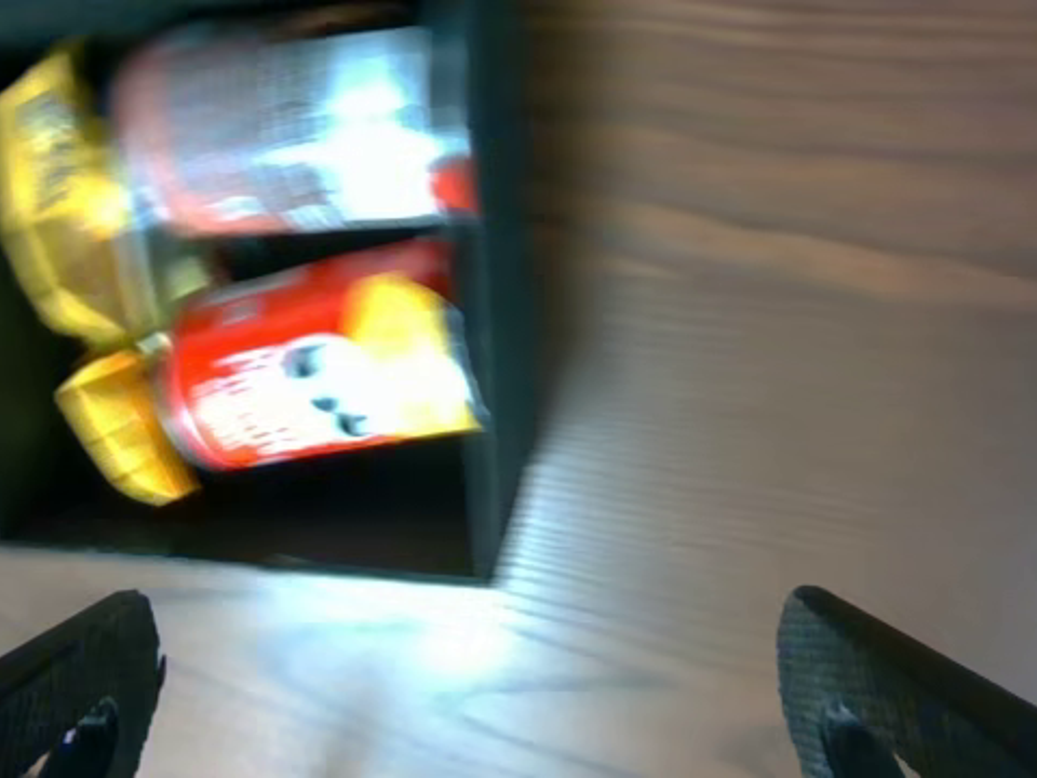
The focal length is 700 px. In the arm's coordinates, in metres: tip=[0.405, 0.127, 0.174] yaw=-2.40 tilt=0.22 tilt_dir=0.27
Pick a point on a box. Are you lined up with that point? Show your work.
Box: at (400, 508)
Where the gripper would land: (557, 322)
Gap right in the image: about -0.055 m
Gap up in the image: about -0.070 m
Image right, in the arm's axes = (cos(yaw), sin(yaw)) = (cos(-2.40), sin(-2.40)) = (-0.737, -0.675)
Image up, in the arm's axes = (-sin(yaw), cos(yaw)) = (0.675, -0.737)
Move = gap right * image right + gap up * image up = -0.055 * (-0.737, -0.675) + (-0.070) * (0.675, -0.737) = (-0.007, 0.089) m
Target = tip + move = (0.405, 0.127) + (-0.007, 0.089) = (0.398, 0.216) m
Length of the move = sqrt((-0.007)^2 + 0.089^2) = 0.089 m
Lined up (within 0.02 m)? 0.089 >= 0.02, so no
